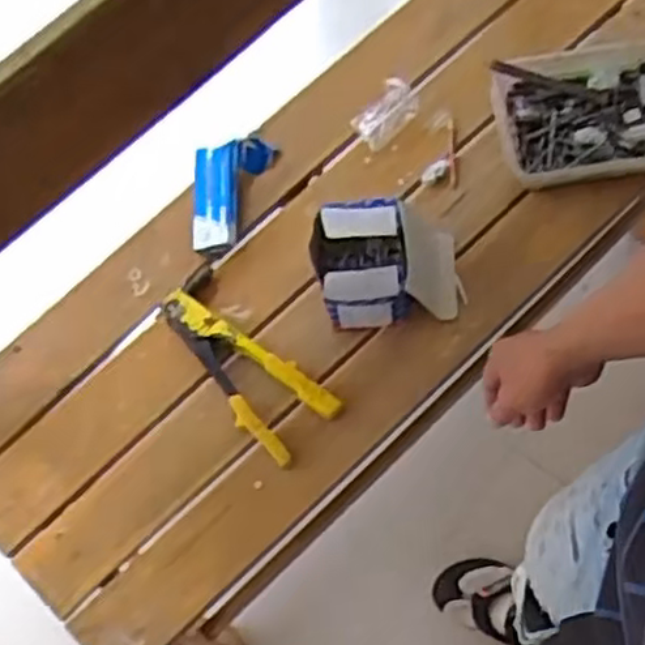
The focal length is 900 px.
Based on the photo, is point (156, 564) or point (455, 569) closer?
point (156, 564)

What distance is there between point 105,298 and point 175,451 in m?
0.23

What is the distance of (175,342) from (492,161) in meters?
0.46

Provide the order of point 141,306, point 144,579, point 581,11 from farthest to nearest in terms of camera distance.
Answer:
point 581,11
point 141,306
point 144,579

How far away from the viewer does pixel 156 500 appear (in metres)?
1.04

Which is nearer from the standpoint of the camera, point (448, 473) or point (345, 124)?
point (345, 124)

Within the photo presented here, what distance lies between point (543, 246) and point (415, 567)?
0.58 meters

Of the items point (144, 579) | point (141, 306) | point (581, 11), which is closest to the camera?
point (144, 579)

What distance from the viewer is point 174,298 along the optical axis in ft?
3.69

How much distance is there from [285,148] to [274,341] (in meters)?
0.26

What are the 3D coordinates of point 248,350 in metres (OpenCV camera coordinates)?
(-0.087, 0.035, 1.097)

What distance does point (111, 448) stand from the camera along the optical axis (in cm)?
110.7

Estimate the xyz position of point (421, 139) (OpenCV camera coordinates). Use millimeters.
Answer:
(131, -237, 1220)

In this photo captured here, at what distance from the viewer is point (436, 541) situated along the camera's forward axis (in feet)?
4.61

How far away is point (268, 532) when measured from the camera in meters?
1.02

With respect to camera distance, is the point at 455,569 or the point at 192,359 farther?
the point at 455,569

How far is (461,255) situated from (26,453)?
0.57m

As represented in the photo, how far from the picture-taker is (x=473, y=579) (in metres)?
1.35

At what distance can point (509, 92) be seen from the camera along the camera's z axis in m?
1.19

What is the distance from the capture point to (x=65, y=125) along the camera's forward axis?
35.21 inches

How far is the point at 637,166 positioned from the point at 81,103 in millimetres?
649

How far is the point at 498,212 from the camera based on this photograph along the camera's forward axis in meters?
1.16

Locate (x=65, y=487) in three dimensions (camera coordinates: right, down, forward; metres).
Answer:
(-0.305, 0.199, 1.101)
